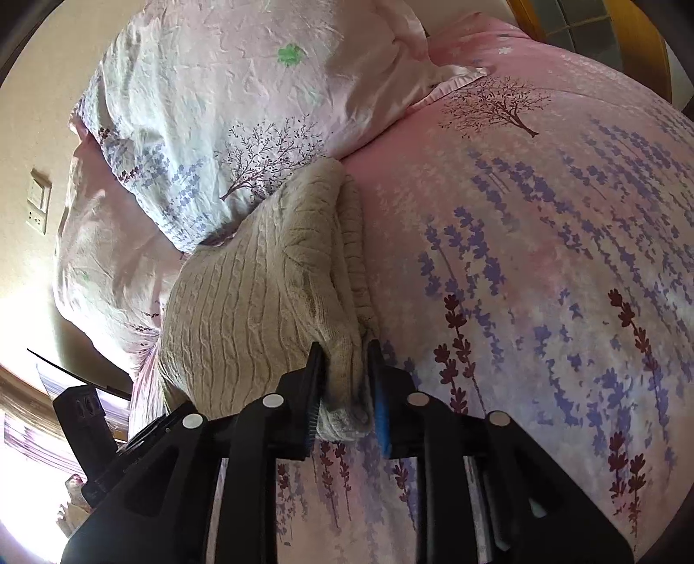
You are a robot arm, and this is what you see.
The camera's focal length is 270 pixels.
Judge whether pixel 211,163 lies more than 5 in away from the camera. yes
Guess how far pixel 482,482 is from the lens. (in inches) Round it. The depth is 2 in.
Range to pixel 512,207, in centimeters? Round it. About 13 cm.
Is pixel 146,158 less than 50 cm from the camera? yes
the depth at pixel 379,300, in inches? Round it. 7 in, roughly.
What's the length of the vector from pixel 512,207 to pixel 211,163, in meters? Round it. approx 0.29 m
